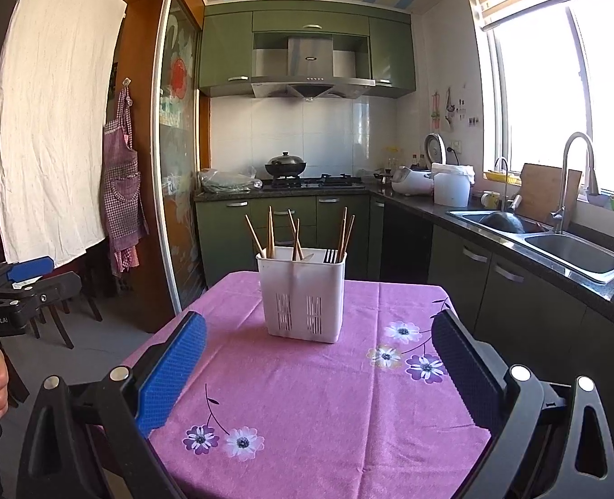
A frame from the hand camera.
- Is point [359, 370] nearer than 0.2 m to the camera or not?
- No.
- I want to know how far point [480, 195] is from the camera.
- ~134.6 cm.
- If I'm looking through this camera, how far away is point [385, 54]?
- ~178.1 cm.
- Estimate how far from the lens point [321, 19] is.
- ~163.6 cm.
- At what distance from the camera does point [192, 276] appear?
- ~181.7 cm.
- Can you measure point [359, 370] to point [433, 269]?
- ~90.8 cm.
